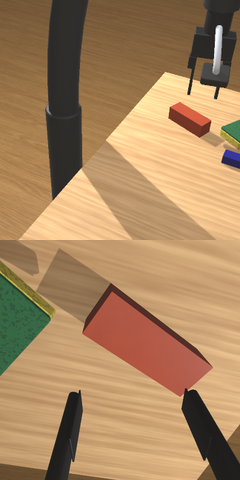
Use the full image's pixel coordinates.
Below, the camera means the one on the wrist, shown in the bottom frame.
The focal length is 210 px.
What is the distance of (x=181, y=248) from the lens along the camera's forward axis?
0.161 meters

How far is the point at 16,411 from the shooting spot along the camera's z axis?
0.751 ft

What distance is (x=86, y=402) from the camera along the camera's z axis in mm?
228

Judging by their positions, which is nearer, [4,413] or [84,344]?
[84,344]

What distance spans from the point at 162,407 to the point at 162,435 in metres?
0.045

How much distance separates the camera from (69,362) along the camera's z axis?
0.664 ft

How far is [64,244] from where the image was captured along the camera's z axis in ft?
0.504

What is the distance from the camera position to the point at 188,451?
27.7cm

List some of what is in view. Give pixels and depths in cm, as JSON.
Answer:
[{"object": "block", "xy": [144, 342], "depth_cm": 15.9}]

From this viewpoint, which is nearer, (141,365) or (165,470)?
(141,365)

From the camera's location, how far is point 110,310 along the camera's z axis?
0.145m

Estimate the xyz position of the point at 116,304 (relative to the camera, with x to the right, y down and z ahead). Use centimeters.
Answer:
(-0.3, -3.8, 14.3)

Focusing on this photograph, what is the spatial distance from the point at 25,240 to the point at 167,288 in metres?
0.115

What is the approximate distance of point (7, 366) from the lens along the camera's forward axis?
0.172 metres

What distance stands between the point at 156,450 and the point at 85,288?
0.216 m

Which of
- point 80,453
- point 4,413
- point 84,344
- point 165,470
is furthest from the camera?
point 165,470

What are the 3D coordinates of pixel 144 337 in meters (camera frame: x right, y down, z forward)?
(0.018, -0.017, 0.157)

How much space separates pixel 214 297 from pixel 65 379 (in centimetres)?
15.6
